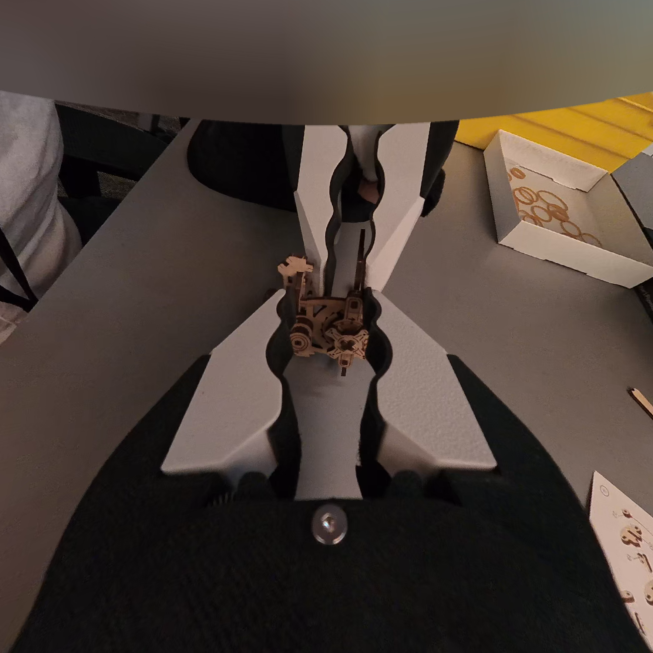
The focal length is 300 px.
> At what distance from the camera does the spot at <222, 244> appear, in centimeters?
~23.2 cm
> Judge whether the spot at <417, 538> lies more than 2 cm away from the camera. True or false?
true
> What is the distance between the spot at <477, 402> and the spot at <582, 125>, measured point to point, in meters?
~0.478 m
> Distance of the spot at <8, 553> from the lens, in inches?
~5.2 in
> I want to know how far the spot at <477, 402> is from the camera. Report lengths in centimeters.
~7.6 cm
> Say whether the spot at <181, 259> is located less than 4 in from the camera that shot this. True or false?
false
